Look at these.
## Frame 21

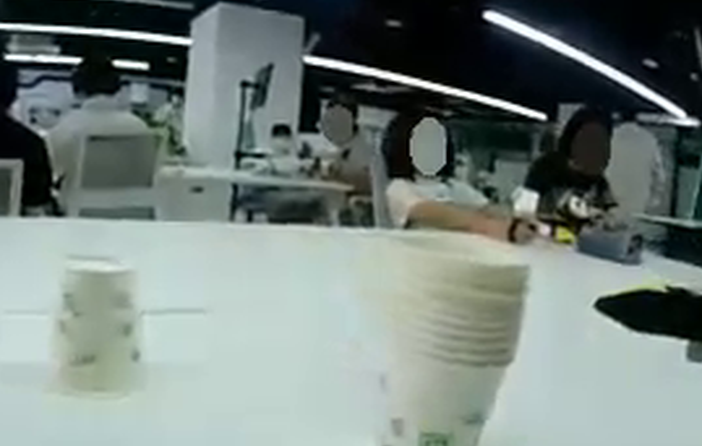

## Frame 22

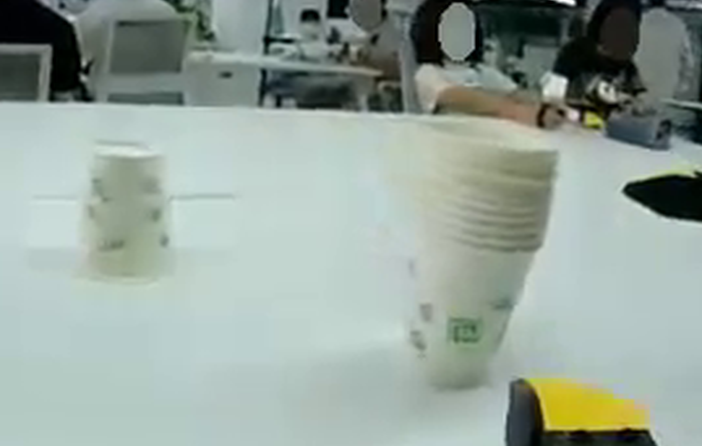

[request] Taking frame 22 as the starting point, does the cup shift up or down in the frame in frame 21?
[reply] Down.
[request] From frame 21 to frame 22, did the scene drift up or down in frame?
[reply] Up.
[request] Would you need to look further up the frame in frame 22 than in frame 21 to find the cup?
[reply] Yes.
